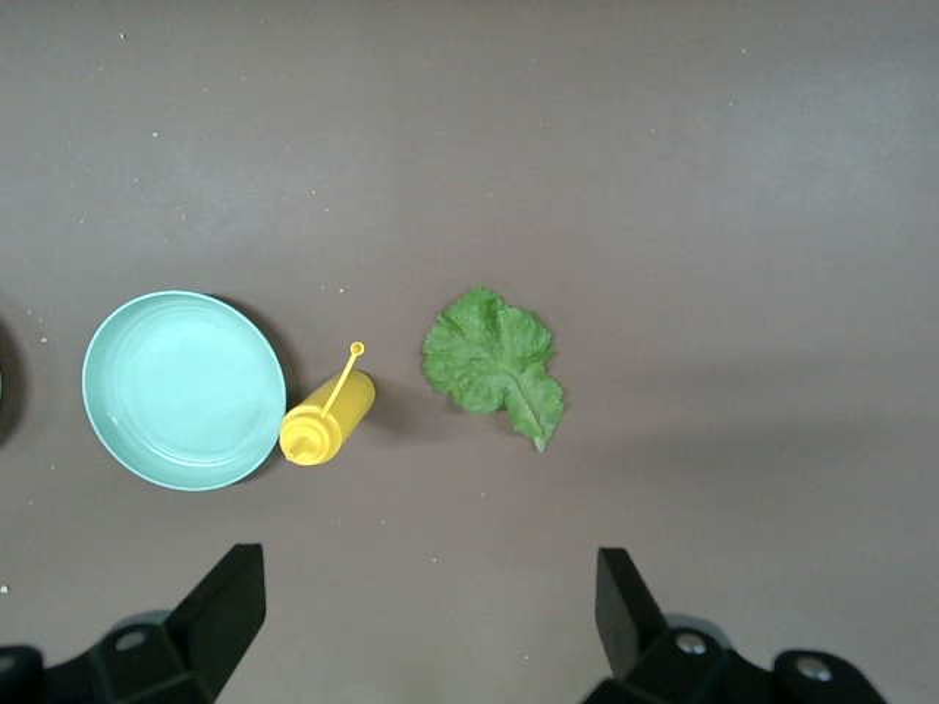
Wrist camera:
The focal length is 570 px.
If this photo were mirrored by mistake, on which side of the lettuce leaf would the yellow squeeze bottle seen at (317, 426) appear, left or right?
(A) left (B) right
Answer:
B
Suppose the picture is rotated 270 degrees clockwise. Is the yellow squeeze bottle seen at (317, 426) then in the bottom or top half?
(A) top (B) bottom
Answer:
B
